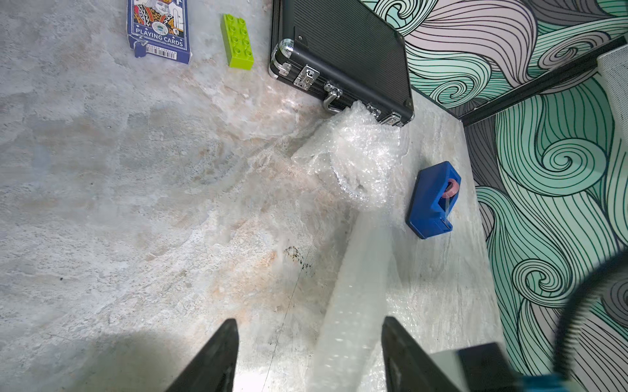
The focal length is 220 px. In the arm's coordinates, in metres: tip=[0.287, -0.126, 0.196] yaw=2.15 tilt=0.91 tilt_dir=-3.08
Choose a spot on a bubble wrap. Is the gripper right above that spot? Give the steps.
Bubble wrap: pixel (352, 151)
Where the gripper would land: (220, 289)
Gap right in the picture ~ 0.140 m
Gap up in the picture ~ 0.165 m
Picture right, in the arm's axes = (cos(yaw), sin(yaw)) = (cos(2.15), sin(2.15)) = (-0.547, 0.837)
Picture up, in the arm's axes = (-sin(yaw), cos(yaw)) = (-0.837, -0.547)
Move = gap right * picture right + gap up * picture up = 0.140 * (-0.547, 0.837) + 0.165 * (-0.837, -0.547) = (-0.215, 0.027) m
Target = tip + move = (0.287, -0.126) + (-0.215, 0.027) = (0.072, -0.099) m
Distance to move = sqrt((-0.215)**2 + 0.027**2) = 0.217 m
Lined up (within 0.02 m)? 0.217 >= 0.02, so no
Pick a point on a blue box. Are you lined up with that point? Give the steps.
Blue box: pixel (155, 18)
Where the gripper would land: (220, 289)
Gap right in the picture ~ -0.107 m
Gap up in the picture ~ 0.290 m
Picture right, in the arm's axes = (cos(yaw), sin(yaw)) = (cos(2.15), sin(2.15)) = (-0.547, 0.837)
Picture up, in the arm's axes = (-sin(yaw), cos(yaw)) = (-0.837, -0.547)
Move = gap right * picture right + gap up * picture up = -0.107 * (-0.547, 0.837) + 0.290 * (-0.837, -0.547) = (-0.184, -0.248) m
Target = tip + move = (0.287, -0.126) + (-0.184, -0.248) = (0.103, -0.374) m
Distance to move = sqrt((-0.184)**2 + (-0.248)**2) = 0.309 m
Lined up (within 0.02 m)? 0.309 >= 0.02, so no
